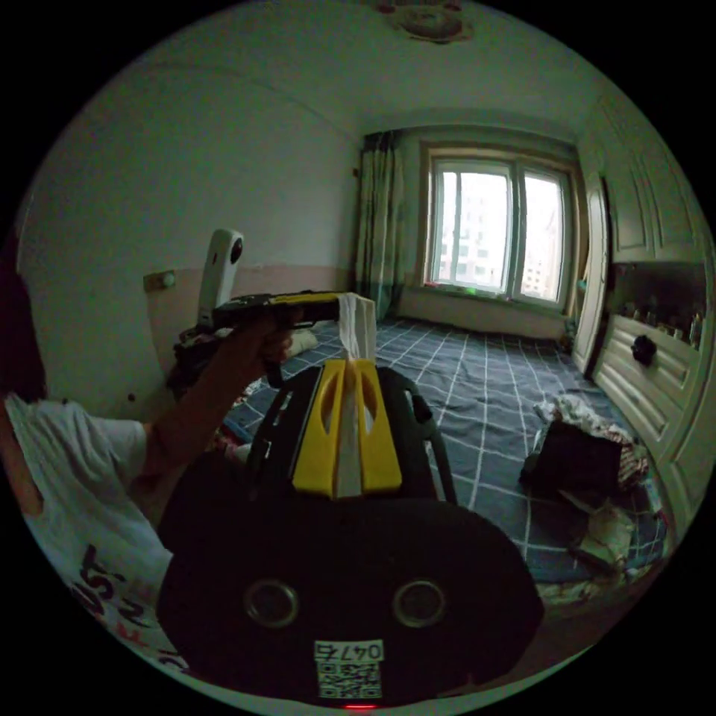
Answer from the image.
Which object, the spot at x=398, y=201 or the spot at x=538, y=285, has more distance to the camera? Answer in JSON.
Answer: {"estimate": "spot at x=398, y=201"}
Which has more distance from the camera: the spot at x=446, y=312 or the spot at x=512, y=417? Answer in JSON.
Answer: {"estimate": "spot at x=446, y=312"}
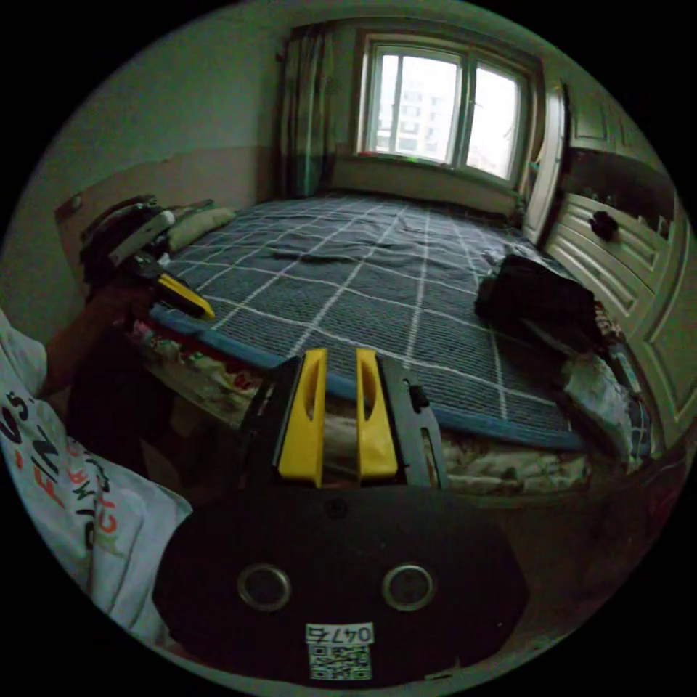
Which object, the spot at x=488, y=394 or the spot at x=526, y=363, has more distance to the camera? Answer in JSON.
Answer: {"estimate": "spot at x=526, y=363"}
Which has more distance from the camera: the spot at x=393, y=172 or the spot at x=422, y=372? Answer in JSON.
Answer: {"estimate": "spot at x=393, y=172"}
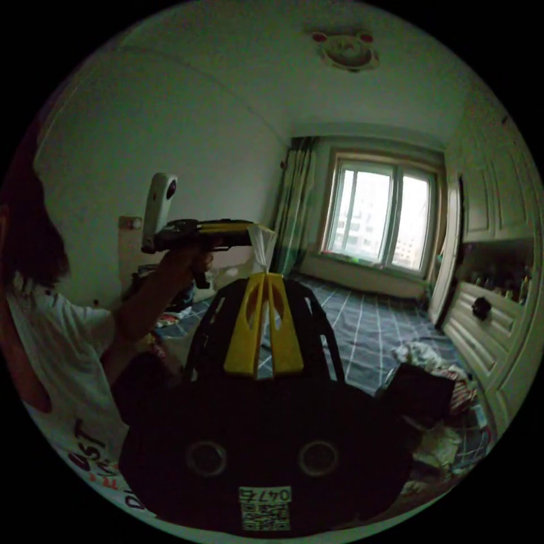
Which object, the spot at x=337, y=208 or the spot at x=390, y=280, has more distance to the camera? Answer in JSON.
Answer: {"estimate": "spot at x=337, y=208"}
Which has more distance from the camera: the spot at x=358, y=377 or the spot at x=331, y=249? Answer in JSON.
Answer: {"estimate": "spot at x=331, y=249"}
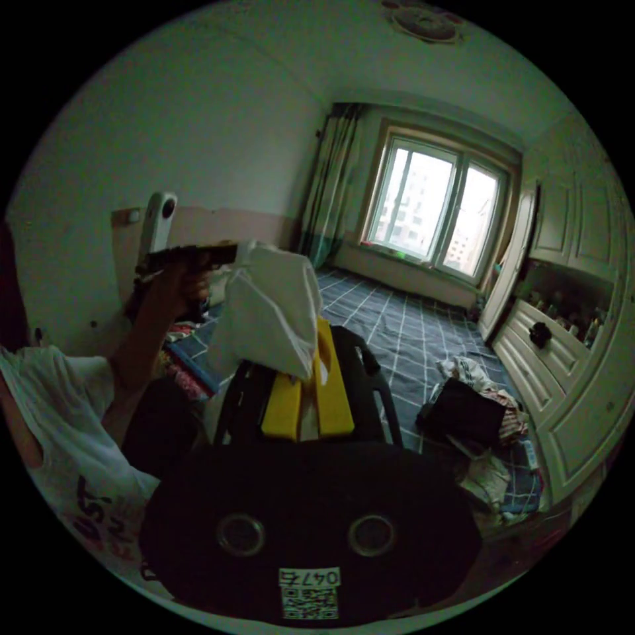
Which has more distance from the camera: the spot at x=394, y=251 or the spot at x=419, y=404? Answer in JSON.
Answer: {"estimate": "spot at x=394, y=251"}
